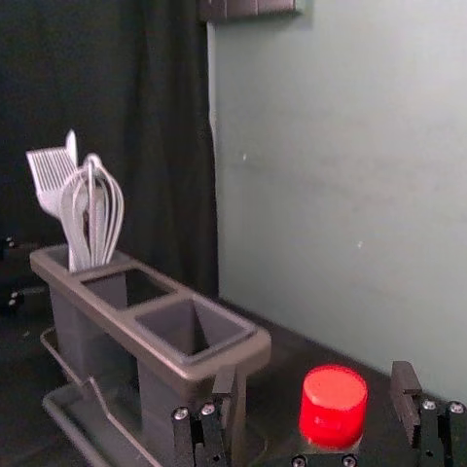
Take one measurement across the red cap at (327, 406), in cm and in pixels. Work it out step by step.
Physical size ≈ 2.8 cm
Edge pixels: (301, 403), (365, 411)
Apparent size = sqrt((365 - 301)^2 + (411 - 403)^2) = 64 px
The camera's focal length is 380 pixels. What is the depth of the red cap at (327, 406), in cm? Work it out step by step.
Distance = focal length * physical size / apparent size = 380 * 2.8 / 64 = 16.6 cm
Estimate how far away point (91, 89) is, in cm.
79.2
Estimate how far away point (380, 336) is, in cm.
80.6
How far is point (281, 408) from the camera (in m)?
0.395
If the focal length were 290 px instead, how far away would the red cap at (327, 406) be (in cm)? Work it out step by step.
Distance = focal length * physical size / apparent size = 290 * 2.8 / 64 = 12.7 cm
